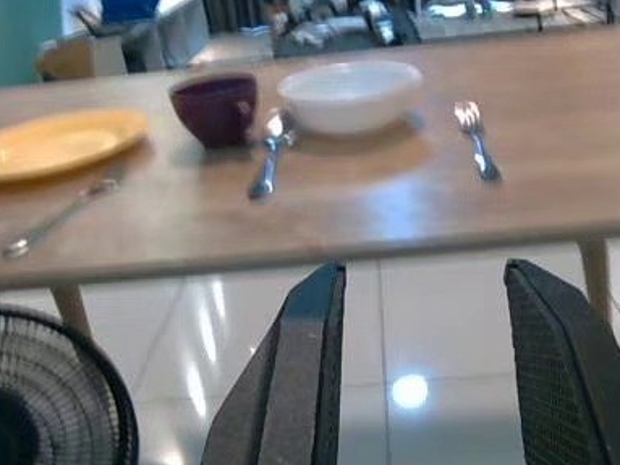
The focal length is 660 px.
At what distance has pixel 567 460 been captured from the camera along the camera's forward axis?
75mm

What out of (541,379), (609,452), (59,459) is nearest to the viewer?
(609,452)

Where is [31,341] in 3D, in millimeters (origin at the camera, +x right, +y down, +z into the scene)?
(-288, 111, 710)

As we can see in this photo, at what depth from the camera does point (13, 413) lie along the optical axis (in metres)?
0.709

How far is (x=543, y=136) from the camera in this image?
559 mm

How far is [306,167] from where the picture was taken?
57.3 centimetres

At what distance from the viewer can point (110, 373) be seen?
721 mm

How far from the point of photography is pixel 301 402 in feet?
0.244

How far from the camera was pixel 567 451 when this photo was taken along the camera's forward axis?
0.245ft

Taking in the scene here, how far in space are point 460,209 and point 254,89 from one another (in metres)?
0.290

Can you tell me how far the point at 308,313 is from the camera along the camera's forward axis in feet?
0.291

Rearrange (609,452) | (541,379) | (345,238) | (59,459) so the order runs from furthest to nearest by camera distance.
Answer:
(59,459), (345,238), (541,379), (609,452)

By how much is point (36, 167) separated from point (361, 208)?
1.100 feet

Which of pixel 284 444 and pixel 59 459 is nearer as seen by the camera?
pixel 284 444

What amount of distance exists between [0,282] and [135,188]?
146mm

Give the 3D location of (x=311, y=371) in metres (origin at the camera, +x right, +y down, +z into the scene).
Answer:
(0.000, 0.016, 0.078)

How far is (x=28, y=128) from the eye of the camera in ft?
2.530

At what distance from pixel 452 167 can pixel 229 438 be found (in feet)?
1.567

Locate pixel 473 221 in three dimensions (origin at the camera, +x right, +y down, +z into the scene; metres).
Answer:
(0.112, -0.008, 0.442)

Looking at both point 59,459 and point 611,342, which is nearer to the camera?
point 611,342

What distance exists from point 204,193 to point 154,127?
24.1 centimetres

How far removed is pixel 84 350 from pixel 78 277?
285 millimetres

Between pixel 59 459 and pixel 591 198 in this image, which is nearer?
pixel 591 198
